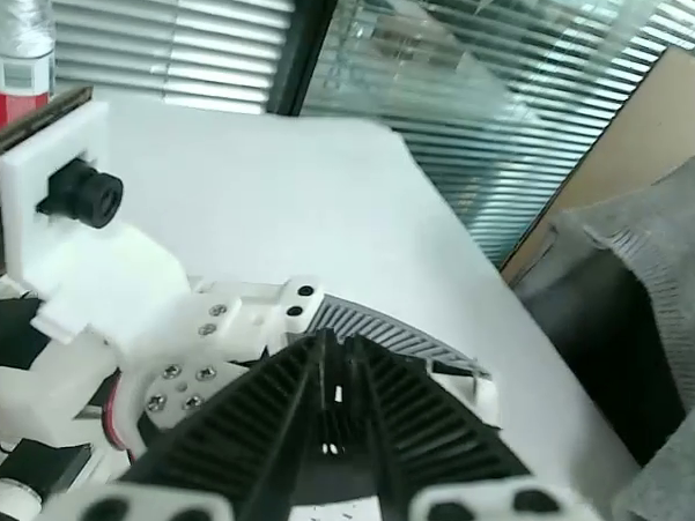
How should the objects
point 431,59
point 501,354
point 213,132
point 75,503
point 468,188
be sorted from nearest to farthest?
1. point 75,503
2. point 501,354
3. point 213,132
4. point 431,59
5. point 468,188

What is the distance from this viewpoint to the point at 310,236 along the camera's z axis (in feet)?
1.981

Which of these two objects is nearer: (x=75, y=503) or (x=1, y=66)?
(x=75, y=503)

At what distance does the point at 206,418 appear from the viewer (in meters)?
0.098

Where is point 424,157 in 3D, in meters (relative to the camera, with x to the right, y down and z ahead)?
(0.141, -0.188, 0.956)

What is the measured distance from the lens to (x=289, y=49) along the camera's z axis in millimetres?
703

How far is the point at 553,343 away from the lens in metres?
0.649

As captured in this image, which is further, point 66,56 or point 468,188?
point 468,188

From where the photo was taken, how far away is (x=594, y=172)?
100.8 centimetres

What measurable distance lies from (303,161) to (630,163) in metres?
0.608

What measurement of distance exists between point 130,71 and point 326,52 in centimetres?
25.9

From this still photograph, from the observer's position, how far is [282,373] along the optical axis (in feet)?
0.360

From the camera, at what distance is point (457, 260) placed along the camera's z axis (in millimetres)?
665

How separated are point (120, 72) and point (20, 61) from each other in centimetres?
25.8

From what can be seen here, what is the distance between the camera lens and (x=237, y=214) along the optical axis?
59.0 centimetres

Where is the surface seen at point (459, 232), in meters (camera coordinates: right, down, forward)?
(0.152, -0.038, 0.709)

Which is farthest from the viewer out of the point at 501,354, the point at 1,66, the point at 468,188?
the point at 468,188

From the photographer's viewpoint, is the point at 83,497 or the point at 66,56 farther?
the point at 66,56

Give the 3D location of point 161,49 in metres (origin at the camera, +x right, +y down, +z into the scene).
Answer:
(-0.227, -0.258, 0.640)

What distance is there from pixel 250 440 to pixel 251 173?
1.902ft

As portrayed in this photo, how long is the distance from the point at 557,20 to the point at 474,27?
155mm

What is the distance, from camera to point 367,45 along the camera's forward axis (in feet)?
2.451

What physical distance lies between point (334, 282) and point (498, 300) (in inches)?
8.24
